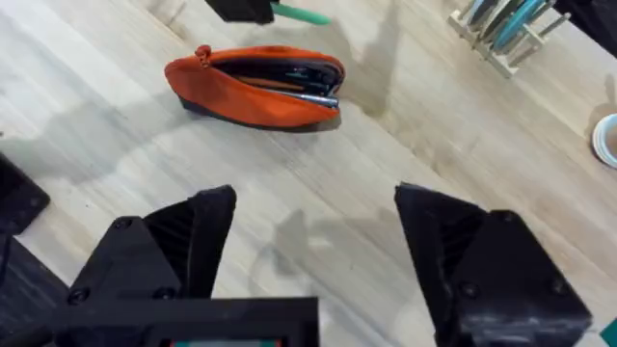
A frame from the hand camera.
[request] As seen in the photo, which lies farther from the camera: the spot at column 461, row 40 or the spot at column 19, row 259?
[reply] The more distant is the spot at column 19, row 259.
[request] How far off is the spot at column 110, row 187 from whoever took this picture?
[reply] It's roughly 49.4 cm from the lens.
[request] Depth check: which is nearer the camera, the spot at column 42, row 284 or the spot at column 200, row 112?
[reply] The spot at column 200, row 112 is closer to the camera.
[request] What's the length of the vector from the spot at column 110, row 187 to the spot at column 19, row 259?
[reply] It's about 113.7 cm.
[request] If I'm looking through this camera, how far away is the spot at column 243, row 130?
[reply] The depth is 50.6 cm.
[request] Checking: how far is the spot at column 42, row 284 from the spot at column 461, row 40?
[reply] Close to 152.9 cm.
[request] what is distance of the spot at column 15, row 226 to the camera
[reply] I'd say 47.5 cm.
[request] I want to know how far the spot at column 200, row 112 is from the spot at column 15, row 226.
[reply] Straight line: 28.9 cm.
